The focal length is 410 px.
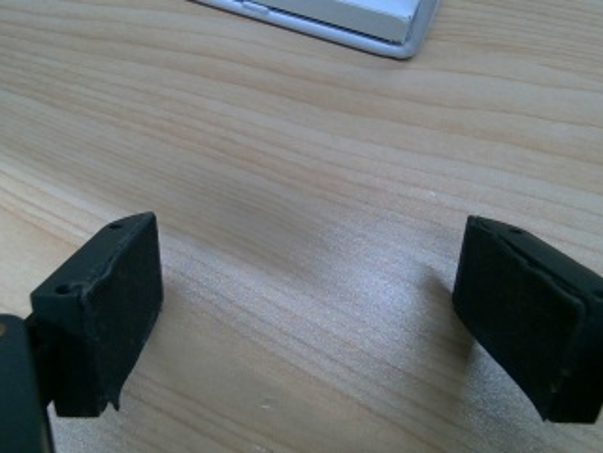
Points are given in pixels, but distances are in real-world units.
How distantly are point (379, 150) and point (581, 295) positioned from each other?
75 millimetres

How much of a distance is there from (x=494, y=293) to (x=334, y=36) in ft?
0.348

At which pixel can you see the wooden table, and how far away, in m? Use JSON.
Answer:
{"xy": [272, 133], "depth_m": 0.129}

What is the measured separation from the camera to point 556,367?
0.222ft

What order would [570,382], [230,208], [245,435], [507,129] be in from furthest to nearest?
1. [507,129]
2. [230,208]
3. [245,435]
4. [570,382]

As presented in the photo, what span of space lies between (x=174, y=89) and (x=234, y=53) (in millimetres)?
26

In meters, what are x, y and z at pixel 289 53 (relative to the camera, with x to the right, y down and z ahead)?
(-0.005, -0.062, 0.146)

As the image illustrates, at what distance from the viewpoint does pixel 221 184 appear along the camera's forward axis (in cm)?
11.9

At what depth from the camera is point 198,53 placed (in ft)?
0.471

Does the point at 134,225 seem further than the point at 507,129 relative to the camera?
No

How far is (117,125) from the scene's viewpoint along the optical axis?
0.127 metres

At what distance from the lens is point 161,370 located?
9.4 centimetres

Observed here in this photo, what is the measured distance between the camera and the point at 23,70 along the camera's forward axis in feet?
0.443

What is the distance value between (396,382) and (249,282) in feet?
0.141

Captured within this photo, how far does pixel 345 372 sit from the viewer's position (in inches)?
3.83

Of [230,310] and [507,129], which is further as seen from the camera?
[507,129]

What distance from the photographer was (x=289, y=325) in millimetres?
101

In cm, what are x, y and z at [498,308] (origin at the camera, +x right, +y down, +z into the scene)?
(3.7, 1.6, 8.0)
